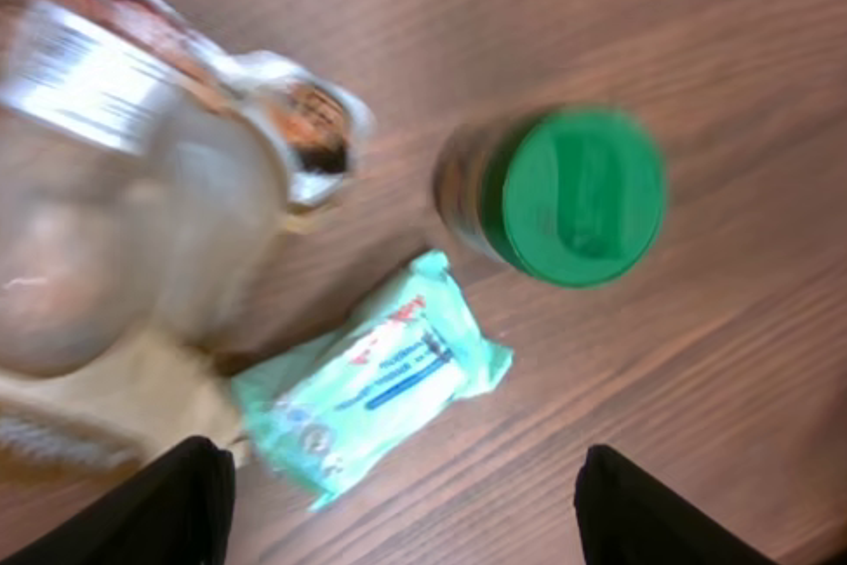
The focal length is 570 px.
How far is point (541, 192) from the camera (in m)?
0.20
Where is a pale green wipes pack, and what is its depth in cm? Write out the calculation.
Location: (341, 397)
Edge pixels: (262, 454), (469, 311)
Size in the image = √((469 - 262)² + (454 - 311)²) = 252 px
Real size ≈ 11.8 cm
Distance from the camera = focal length · real size / size in the image = 570 · 11.8 / 252 = 26.7 cm
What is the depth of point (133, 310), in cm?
20.3
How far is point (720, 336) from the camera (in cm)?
32.8
